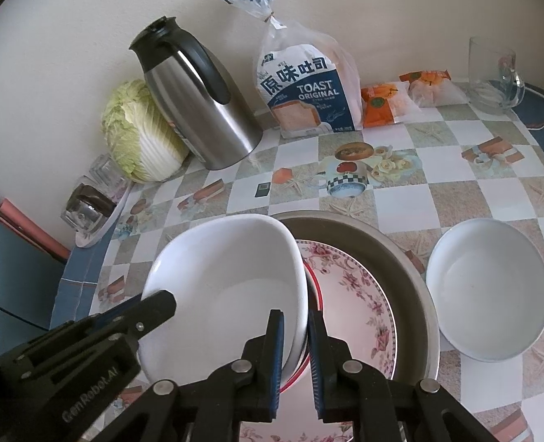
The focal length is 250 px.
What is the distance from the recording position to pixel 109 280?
401mm

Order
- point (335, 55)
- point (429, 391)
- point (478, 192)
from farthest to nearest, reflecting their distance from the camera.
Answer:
point (335, 55)
point (478, 192)
point (429, 391)

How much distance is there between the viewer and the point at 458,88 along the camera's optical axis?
11.13 inches

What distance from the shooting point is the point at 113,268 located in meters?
0.413

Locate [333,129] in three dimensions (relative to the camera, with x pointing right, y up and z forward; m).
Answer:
(0.089, 0.138, 0.353)

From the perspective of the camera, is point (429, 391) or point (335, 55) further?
point (335, 55)

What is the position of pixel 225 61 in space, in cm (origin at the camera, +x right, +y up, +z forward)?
(-9.1, 30.5, 40.6)

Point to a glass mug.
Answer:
[493, 76]

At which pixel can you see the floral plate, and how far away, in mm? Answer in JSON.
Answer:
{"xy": [352, 302], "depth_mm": 180}

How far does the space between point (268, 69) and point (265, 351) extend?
32.1 cm

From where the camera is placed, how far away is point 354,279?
0.180m

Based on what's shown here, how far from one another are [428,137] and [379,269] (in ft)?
0.766

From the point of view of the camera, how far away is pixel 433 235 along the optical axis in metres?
0.215

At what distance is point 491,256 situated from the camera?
0.494 ft

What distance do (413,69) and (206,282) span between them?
1.593 feet

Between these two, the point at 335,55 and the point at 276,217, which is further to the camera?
the point at 335,55

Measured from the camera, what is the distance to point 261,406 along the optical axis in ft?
0.189

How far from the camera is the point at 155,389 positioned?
58 millimetres

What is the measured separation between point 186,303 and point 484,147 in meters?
0.384
